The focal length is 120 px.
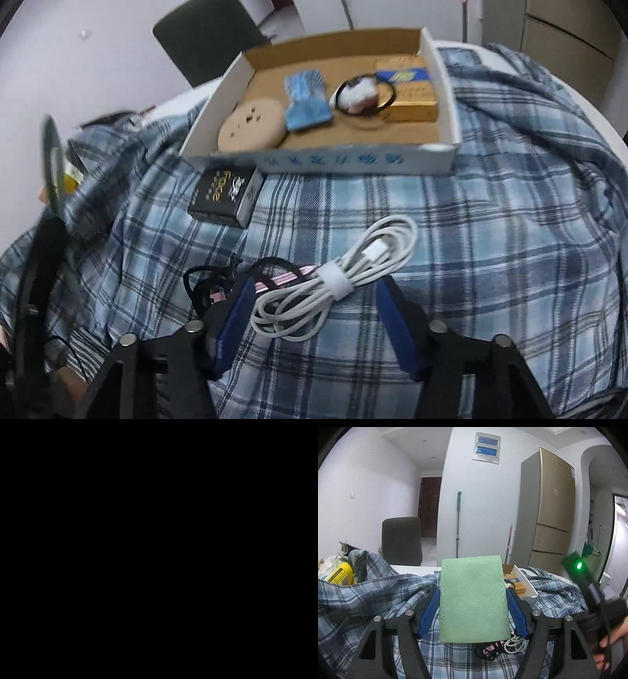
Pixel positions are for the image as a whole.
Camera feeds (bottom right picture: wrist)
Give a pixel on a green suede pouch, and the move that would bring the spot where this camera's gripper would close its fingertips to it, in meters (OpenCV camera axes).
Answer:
[473,599], offset (0.001, 0.007, -0.016)

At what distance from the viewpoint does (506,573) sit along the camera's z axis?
0.45 metres

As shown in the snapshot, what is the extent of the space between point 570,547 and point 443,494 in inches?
68.73

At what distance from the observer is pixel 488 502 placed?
1290 millimetres

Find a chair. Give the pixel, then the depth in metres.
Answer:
[401,541], 0.875 metres

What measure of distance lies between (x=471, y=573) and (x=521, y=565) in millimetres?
1229

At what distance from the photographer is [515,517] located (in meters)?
1.37

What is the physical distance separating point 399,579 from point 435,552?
279.0cm

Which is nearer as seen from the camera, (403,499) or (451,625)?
(451,625)

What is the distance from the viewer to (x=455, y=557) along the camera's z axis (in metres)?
1.49

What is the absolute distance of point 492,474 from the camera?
1.16m

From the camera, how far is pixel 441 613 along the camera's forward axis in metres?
0.11

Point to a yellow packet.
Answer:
(341, 575)

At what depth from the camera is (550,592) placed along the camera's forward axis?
35.0 centimetres

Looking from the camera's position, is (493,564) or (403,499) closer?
(493,564)

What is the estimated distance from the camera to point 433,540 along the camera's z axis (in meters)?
3.88

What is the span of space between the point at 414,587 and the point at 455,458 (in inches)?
58.65

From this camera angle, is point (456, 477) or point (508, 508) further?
point (508, 508)

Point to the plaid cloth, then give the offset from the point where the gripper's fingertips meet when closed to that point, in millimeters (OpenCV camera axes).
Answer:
[376, 592], offset (-201, 37, 50)

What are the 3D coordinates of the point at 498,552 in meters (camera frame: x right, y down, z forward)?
(0.336, -0.066, 1.522)

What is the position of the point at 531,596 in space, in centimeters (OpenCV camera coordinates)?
(15.4, 10.1, 27.2)
